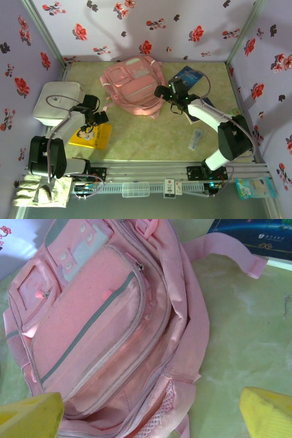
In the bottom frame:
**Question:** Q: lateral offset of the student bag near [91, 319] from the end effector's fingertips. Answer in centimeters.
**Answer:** left: 7.3 centimeters

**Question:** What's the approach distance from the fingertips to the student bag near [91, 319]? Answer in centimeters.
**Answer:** about 14.2 centimeters

